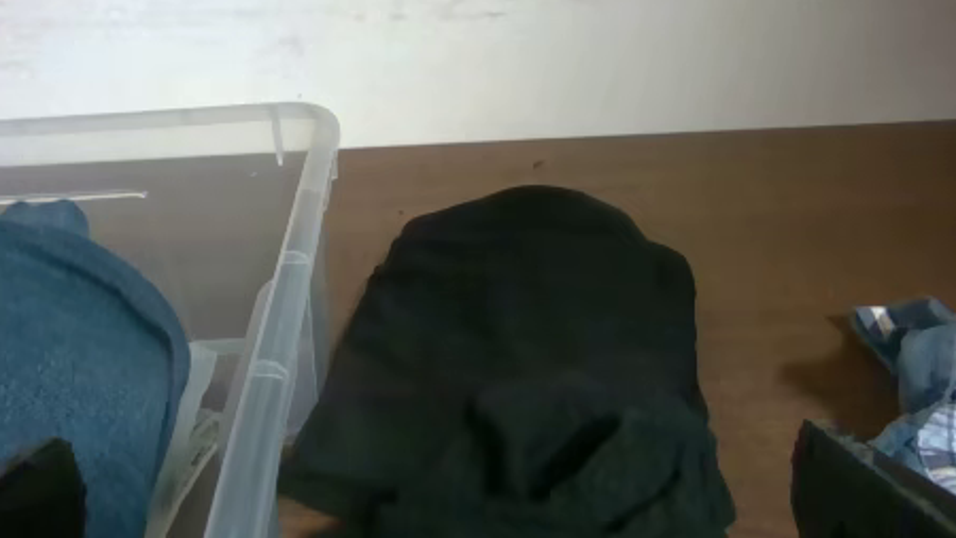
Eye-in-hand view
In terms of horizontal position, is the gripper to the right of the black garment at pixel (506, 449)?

no

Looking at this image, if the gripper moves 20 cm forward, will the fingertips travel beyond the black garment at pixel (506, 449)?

yes

